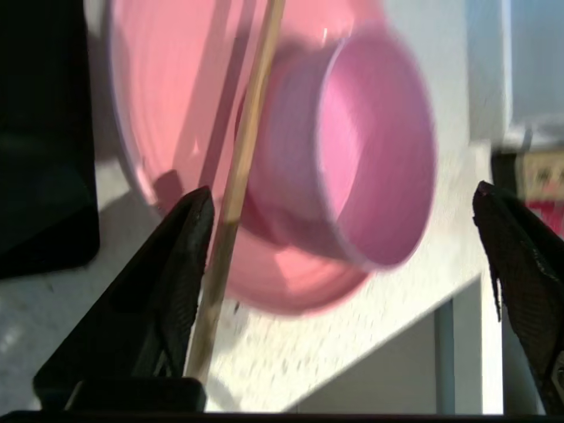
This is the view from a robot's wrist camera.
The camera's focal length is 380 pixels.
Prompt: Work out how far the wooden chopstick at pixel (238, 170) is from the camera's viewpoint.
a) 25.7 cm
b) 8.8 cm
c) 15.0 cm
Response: c

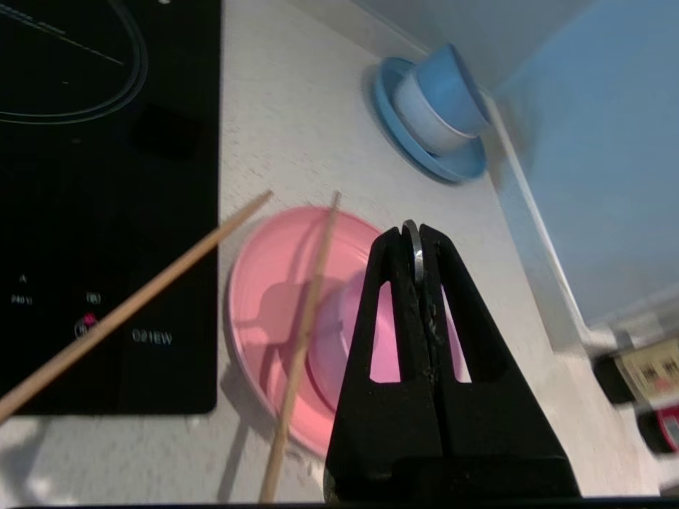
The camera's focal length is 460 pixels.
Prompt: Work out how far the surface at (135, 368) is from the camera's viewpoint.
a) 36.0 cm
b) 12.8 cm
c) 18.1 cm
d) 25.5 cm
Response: d

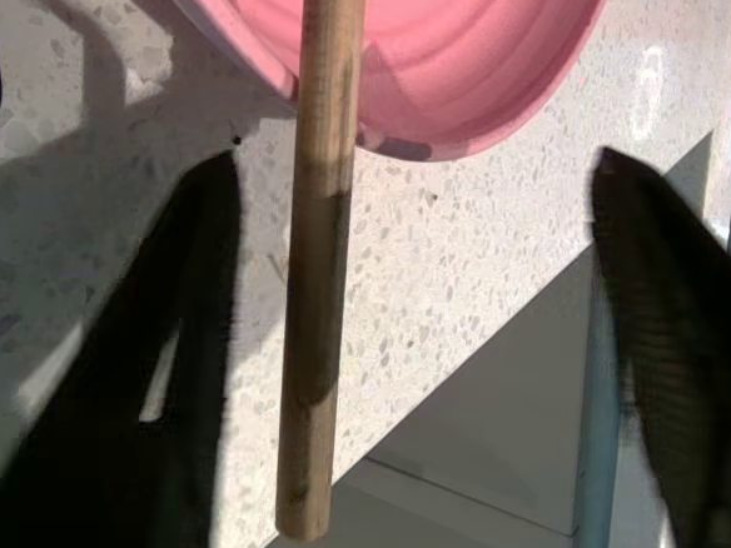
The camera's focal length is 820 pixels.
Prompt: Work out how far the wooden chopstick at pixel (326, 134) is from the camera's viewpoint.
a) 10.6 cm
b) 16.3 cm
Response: a

